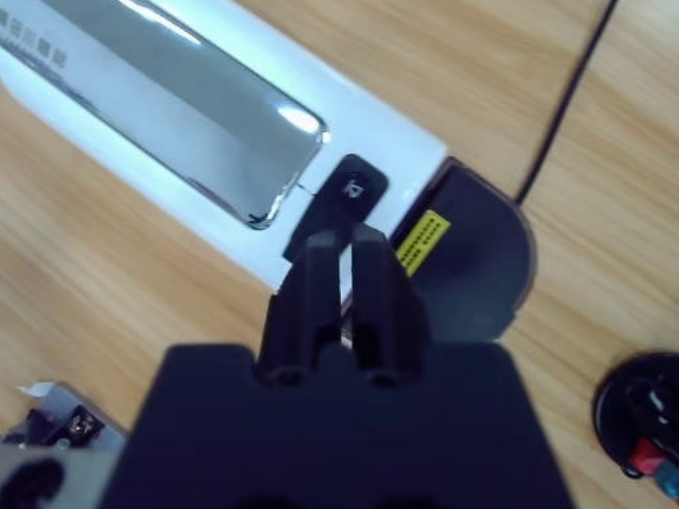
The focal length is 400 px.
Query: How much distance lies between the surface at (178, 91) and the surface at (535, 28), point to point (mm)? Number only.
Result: 326
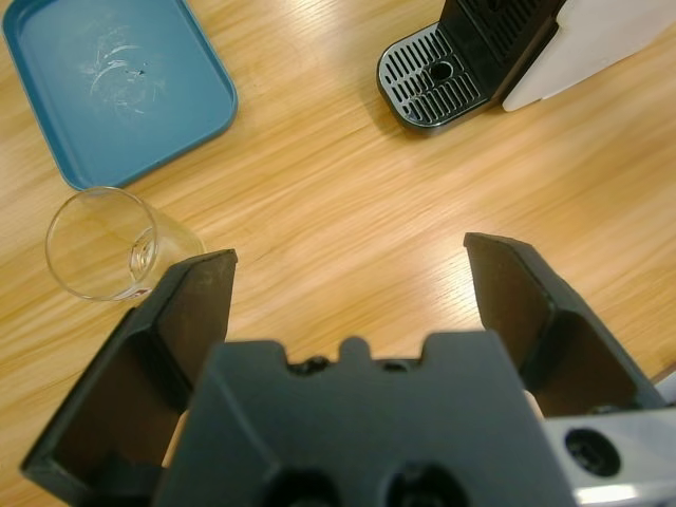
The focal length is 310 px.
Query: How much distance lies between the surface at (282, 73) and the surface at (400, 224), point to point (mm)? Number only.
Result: 178
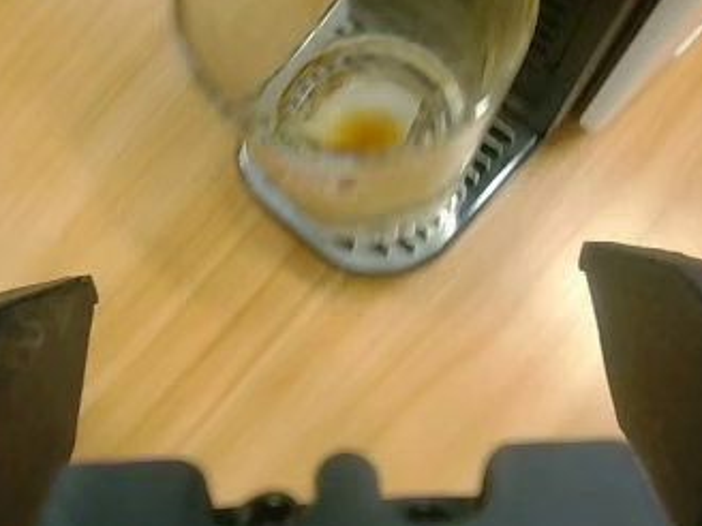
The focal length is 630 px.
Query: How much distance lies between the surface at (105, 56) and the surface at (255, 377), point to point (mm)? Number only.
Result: 136
